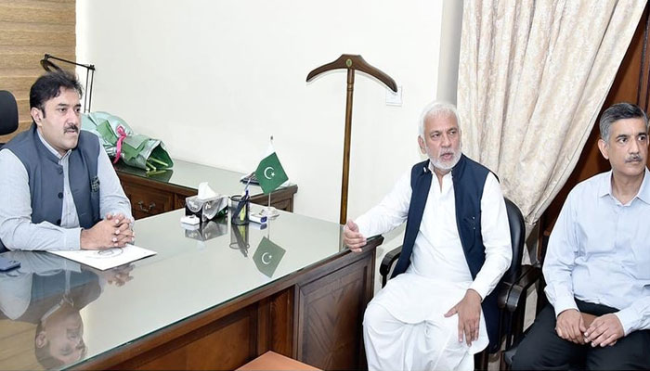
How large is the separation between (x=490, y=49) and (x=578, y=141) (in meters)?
0.58

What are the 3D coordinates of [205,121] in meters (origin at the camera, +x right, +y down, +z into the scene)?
(-0.73, -0.39, 4.15)

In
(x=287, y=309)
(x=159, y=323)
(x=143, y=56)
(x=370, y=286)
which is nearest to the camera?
(x=159, y=323)

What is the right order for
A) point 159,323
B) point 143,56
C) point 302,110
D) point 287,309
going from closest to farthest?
point 159,323
point 287,309
point 302,110
point 143,56

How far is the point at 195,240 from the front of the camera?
2.59 meters

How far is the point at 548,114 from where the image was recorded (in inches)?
114

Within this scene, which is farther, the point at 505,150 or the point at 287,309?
the point at 505,150

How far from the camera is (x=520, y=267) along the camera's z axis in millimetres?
2713

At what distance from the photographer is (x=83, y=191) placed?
8.73 ft

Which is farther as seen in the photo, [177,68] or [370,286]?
[177,68]

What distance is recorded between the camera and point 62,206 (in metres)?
2.59

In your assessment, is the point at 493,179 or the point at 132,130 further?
the point at 132,130

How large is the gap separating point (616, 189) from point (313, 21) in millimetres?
1781

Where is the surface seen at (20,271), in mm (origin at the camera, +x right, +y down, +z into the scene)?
(-974, 275, 2164)

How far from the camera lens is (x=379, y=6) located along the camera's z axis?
327 cm

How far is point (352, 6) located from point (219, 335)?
1877 millimetres

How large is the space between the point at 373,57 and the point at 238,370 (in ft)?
5.73

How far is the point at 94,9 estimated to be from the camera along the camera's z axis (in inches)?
181

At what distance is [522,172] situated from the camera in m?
3.00

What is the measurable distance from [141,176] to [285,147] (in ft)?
2.71

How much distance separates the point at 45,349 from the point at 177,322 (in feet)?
1.15

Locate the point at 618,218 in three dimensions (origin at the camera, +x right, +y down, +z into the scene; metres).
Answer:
(1.07, 0.12, 2.46)

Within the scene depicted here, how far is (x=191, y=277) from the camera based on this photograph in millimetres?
2209
